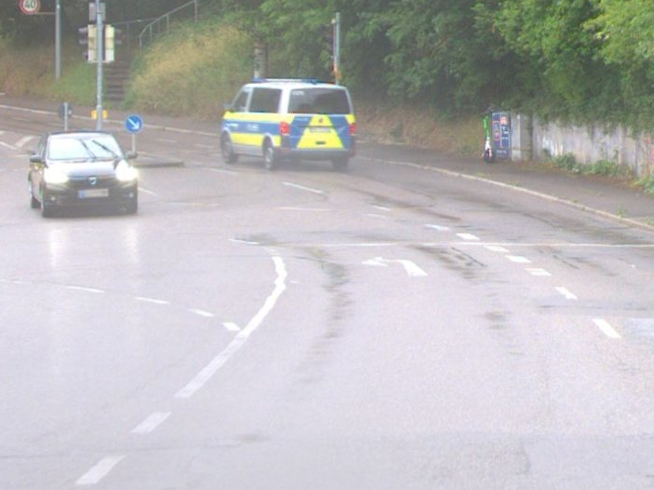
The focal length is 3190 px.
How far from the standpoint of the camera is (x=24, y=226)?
54350mm

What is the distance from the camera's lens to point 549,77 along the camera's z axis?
72762mm

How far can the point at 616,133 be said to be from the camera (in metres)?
68.5

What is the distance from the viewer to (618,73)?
67.1 m

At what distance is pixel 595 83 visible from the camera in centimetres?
6868

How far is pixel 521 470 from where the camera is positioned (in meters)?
16.1

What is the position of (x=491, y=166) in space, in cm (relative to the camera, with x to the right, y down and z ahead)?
(354, -166, 6865)

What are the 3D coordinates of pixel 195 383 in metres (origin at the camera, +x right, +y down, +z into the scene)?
(-0.93, 0.98, 22.77)

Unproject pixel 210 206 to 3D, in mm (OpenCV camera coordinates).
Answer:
(-2099, -683, 57889)

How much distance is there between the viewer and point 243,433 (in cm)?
1853

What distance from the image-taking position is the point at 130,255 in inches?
1771

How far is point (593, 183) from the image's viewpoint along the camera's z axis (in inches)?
2460
